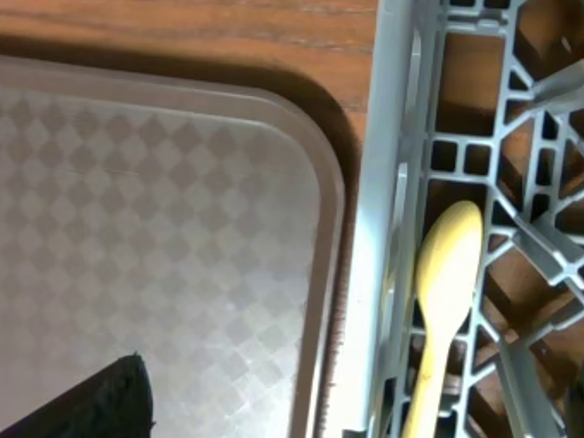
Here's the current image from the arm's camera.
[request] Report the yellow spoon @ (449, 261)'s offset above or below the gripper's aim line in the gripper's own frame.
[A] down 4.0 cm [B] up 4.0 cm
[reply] [A]
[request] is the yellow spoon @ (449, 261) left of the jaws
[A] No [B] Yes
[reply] [A]
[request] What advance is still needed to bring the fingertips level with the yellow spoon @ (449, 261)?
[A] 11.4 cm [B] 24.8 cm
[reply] [A]
